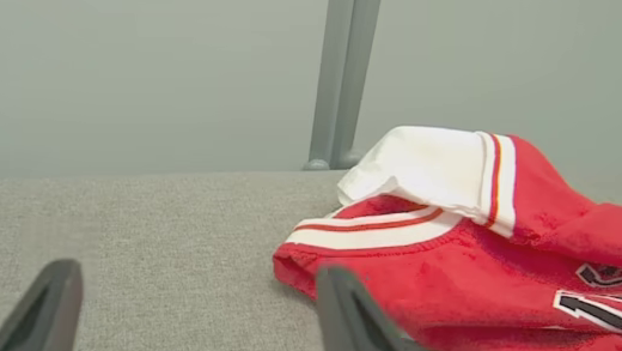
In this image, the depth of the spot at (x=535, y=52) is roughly 82.1 centimeters.
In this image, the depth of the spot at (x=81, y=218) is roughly 35.2 centimeters.
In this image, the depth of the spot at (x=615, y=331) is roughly 25.7 centimeters.
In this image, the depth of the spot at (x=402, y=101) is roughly 80.2 centimeters.
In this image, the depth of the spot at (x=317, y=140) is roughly 78.2 centimeters.
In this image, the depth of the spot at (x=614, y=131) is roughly 91.0 centimeters.
